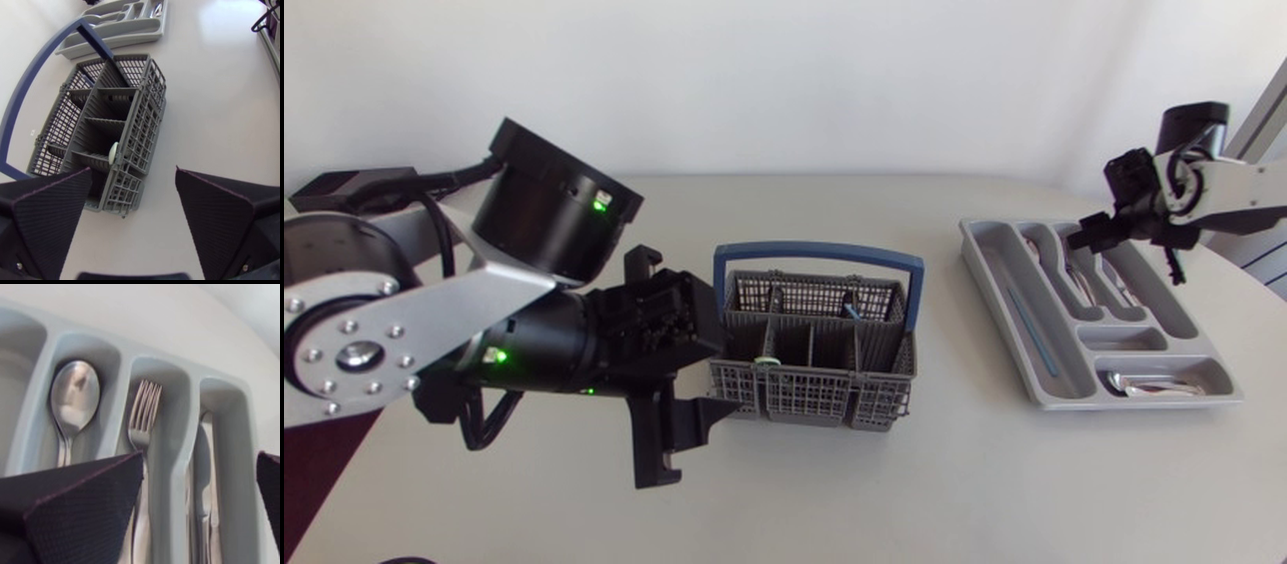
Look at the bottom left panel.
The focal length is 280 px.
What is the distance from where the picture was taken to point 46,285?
0.303 m

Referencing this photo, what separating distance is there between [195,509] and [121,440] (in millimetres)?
92

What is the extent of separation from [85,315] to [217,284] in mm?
305

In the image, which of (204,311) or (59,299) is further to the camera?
(204,311)

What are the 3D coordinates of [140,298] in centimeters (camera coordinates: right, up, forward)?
(-0.5, 17.0, 35.7)

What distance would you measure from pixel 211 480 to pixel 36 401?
0.175 metres

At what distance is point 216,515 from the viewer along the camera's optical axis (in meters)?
0.249

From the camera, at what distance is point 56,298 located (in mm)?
301

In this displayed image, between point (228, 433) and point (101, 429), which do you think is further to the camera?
point (228, 433)

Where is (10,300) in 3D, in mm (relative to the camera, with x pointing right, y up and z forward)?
(-116, 98, 205)

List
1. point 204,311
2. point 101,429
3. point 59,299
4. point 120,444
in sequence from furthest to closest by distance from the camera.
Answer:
point 204,311 > point 59,299 > point 120,444 > point 101,429

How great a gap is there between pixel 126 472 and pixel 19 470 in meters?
0.098

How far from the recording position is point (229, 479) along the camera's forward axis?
252mm

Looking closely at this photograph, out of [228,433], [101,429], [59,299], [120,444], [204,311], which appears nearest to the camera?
[101,429]

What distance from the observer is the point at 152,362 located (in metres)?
0.242

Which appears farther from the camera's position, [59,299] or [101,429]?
[59,299]

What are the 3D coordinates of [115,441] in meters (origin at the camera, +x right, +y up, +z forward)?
(-0.019, -0.013, 0.216)

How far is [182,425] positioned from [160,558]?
115 millimetres

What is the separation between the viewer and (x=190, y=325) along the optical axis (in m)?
0.372

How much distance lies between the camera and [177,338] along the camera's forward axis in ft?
1.144

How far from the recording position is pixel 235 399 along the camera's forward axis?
272 millimetres

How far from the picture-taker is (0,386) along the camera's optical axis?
23.2cm

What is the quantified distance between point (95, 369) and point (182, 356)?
0.135 metres
